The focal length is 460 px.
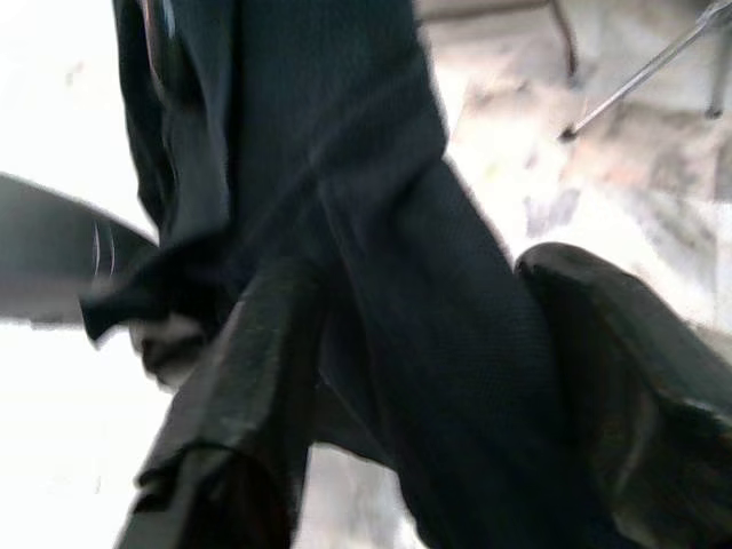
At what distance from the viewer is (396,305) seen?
8.6 centimetres

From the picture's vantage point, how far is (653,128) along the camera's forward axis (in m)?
1.14

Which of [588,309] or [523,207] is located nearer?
[588,309]

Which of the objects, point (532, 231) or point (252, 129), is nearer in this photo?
point (252, 129)

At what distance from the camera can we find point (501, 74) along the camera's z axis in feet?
3.96

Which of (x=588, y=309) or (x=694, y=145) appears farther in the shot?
(x=694, y=145)

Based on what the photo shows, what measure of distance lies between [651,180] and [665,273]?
247 mm

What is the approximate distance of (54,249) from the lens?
11.38 inches

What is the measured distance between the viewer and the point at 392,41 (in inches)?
3.16

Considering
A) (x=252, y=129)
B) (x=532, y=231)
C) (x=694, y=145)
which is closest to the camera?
(x=252, y=129)

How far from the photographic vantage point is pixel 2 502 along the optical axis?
0.72m

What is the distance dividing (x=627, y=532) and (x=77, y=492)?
88.5 cm

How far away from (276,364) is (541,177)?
3.580 ft

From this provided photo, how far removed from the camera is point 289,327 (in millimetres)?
71

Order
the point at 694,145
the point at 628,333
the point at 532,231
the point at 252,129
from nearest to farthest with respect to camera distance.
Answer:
1. the point at 628,333
2. the point at 252,129
3. the point at 532,231
4. the point at 694,145

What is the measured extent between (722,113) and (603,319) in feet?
4.82

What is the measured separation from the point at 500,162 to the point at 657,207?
14.13 inches

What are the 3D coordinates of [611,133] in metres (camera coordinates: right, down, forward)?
(0.601, -0.331, 1.125)

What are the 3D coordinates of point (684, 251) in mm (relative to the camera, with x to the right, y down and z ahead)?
(677, -36, 975)

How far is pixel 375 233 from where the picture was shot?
0.09 metres

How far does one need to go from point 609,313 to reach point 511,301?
1.6 cm

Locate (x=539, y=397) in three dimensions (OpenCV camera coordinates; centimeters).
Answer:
(2.8, 2.1, 7.6)

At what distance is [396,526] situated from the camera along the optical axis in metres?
0.74
